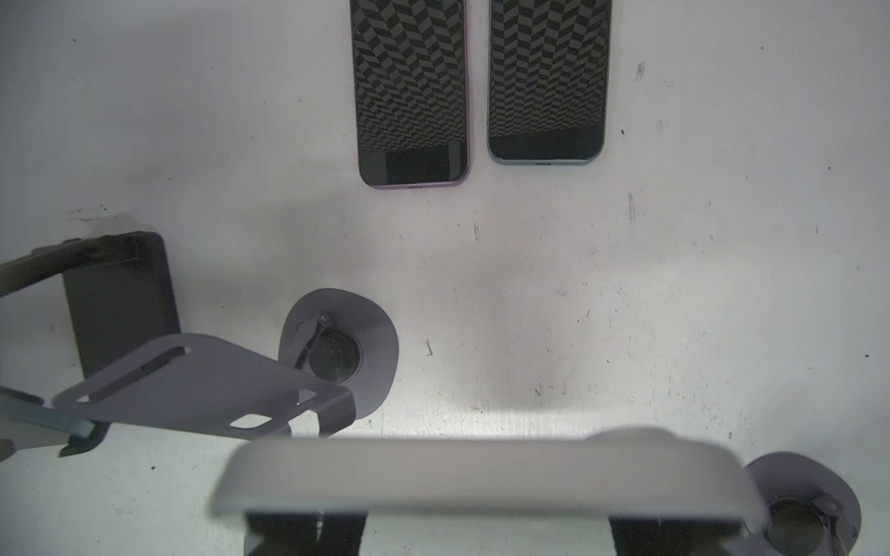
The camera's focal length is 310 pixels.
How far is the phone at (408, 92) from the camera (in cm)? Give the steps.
Physical span ≈ 7.1 cm
Opposite edges: (355, 94), (466, 91)
Span in pixels = √((466 − 355)² + (94 − 91)²) = 111 px
Depth = focal length × physical span ÷ span in pixels = 310 × 7.1 ÷ 111 = 19.8 cm
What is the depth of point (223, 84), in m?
0.207
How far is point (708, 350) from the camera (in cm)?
19.9
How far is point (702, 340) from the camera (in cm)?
19.9
